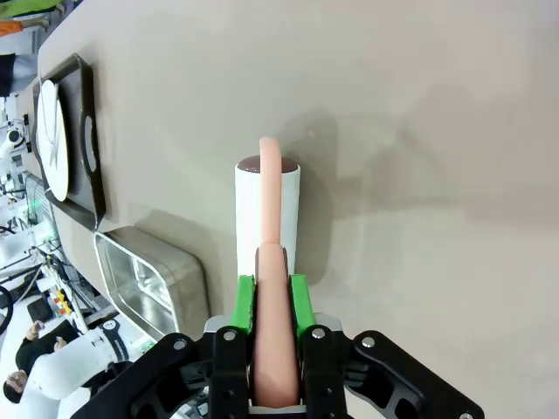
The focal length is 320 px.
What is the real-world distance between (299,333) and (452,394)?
0.056 meters

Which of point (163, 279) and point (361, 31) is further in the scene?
point (163, 279)

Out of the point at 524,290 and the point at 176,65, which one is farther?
the point at 176,65

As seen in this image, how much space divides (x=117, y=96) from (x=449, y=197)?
38.6 cm

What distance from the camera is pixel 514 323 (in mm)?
163

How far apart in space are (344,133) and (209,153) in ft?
0.434

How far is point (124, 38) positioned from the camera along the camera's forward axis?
12.35 inches

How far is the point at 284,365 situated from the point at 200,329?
10.61 inches

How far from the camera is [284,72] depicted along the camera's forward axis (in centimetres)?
21.2

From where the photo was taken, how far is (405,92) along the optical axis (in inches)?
6.69

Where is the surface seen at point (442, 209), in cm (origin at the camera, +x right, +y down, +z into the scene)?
(9.9, -0.3, 17.8)

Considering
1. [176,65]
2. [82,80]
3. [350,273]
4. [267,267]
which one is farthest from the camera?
[82,80]

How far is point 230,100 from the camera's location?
248mm

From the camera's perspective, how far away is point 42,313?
3.399m

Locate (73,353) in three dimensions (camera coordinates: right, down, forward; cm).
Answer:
(-52.2, 35.0, 62.5)

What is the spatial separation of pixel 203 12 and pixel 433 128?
21.4cm

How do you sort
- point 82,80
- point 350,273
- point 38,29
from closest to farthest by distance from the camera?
point 350,273 < point 82,80 < point 38,29

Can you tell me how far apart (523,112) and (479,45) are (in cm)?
4.4

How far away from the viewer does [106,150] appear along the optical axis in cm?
40.4

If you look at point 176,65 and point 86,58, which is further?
point 86,58

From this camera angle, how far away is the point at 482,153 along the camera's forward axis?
0.504 ft

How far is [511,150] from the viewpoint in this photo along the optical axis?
0.469 ft

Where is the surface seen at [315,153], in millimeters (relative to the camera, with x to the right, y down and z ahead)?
(24, -43, 218)
